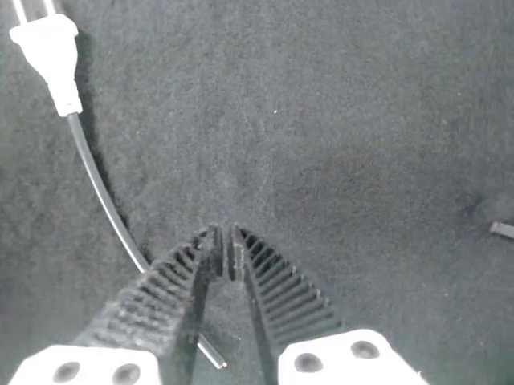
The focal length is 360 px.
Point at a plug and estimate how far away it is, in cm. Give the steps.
Position in the image: (45, 39)
Edge pixels: (32, 65), (74, 39)
Size in the image = √((74 − 32)² + (65 − 39)²) = 49 px
Physical size ≈ 2.0 cm
Depth = focal length × physical size / size in the image = 360 × 2.0 / 49 = 14.7 cm
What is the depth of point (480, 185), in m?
0.150
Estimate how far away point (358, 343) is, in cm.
8.2
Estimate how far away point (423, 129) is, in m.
0.151
